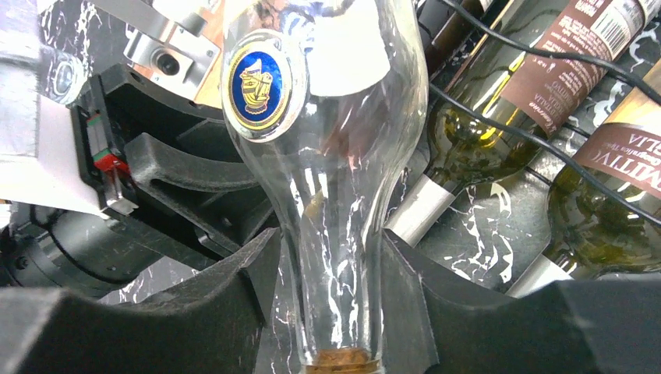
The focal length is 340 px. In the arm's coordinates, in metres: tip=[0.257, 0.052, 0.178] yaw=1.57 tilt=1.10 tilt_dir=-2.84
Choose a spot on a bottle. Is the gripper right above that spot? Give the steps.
Bottle: at (524, 89)
Going straight down, the gripper lands at: (326, 233)
Gap right in the picture ≈ 0.084 m
Gap up in the picture ≈ 0.082 m
Picture right, in the arm's axes = (cos(yaw), sin(yaw)) = (cos(1.57), sin(1.57)) = (0.001, 1.000)
Picture up, in the arm's axes = (-sin(yaw), cos(yaw)) = (-1.000, 0.001)
Move = gap right × picture right + gap up × picture up = 0.084 × (0.001, 1.000) + 0.082 × (-1.000, 0.001) = (-0.082, 0.084) m
Target = tip + move = (0.257, 0.052) + (-0.082, 0.084) = (0.175, 0.136) m
Distance to move = √((-0.082)² + 0.084²) = 0.117 m
Lined up (within 0.02 m)? 0.117 ≥ 0.02, so no
